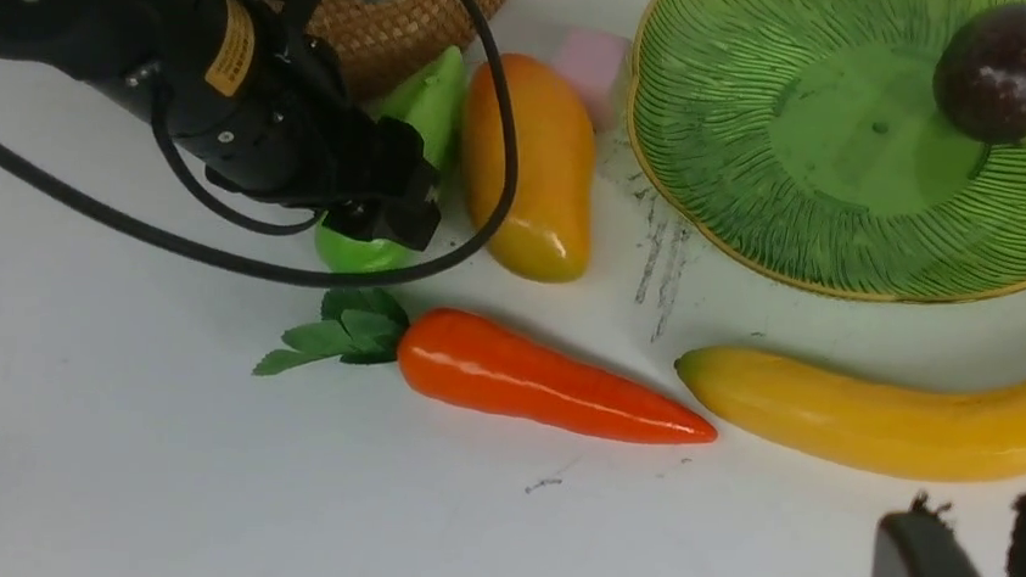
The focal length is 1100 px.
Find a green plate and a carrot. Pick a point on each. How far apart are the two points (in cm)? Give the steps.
Green plate: at (802, 152), depth ≈ 55.2 cm
Carrot: at (472, 363), depth ≈ 47.8 cm
Difference across the image ≈ 19.1 cm
Depth difference = 55.2 − 47.8 = 7.4 cm
Total distance = √(difference across the image² + depth difference²) = √(19.1² + 7.4²) = 20.5 cm
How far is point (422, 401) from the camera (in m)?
0.516
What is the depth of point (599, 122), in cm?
57.8
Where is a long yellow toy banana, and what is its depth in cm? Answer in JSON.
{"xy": [889, 430], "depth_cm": 44.4}
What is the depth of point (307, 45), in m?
0.454
